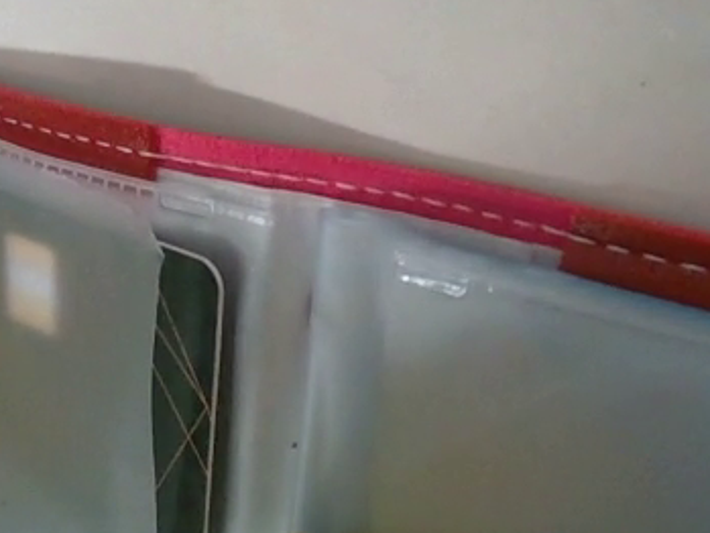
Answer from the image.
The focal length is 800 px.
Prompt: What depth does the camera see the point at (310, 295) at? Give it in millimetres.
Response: Depth: 85 mm.

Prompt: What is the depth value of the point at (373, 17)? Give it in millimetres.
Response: Approximately 78 mm.

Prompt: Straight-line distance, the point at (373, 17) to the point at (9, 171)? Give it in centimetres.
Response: Around 5.0 cm, point to point.

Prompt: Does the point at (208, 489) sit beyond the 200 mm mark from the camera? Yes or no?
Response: No

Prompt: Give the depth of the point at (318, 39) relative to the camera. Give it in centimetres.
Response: 8.1 cm.

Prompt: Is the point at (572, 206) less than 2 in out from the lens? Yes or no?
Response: No

